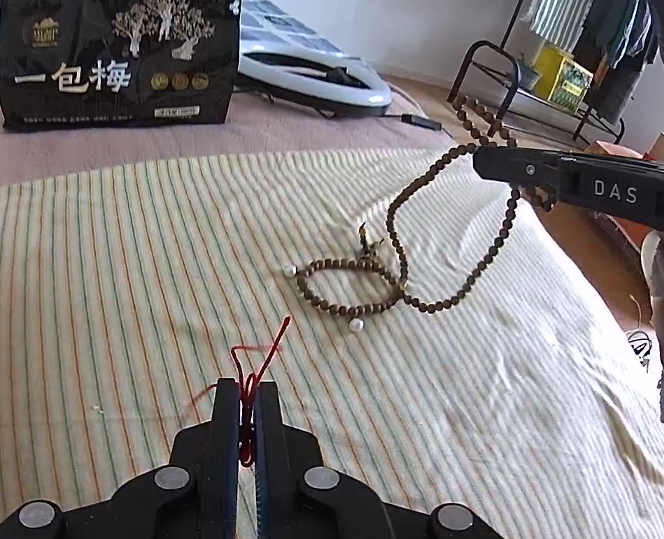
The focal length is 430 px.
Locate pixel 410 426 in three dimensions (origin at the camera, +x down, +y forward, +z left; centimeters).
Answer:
(9.2, 24.2, -4.9)

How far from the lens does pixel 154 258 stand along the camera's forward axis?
0.26 metres

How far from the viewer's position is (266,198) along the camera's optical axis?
0.34 metres

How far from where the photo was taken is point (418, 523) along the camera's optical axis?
70 mm

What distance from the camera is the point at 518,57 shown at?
1833mm

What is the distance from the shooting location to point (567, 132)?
105.06 inches

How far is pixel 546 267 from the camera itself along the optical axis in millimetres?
437

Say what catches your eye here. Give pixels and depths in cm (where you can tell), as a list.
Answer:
- striped cloth (115, 261): 24.9 cm
- clothes rack (583, 4)
- black snack bag (115, 60): 32.9 cm
- thin red cord (248, 414)

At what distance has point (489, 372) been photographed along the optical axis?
0.30 meters

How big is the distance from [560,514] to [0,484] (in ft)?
1.08

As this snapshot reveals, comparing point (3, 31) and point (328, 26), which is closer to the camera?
point (3, 31)

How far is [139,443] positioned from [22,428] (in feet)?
0.20

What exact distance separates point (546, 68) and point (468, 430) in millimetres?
2217

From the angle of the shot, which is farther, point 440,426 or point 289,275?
point 289,275

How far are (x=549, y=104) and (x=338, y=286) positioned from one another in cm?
218.7

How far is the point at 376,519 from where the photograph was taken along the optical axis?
6.7 centimetres

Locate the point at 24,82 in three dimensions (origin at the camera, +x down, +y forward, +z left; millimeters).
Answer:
(-175, 287, 264)

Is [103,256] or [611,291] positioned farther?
[611,291]
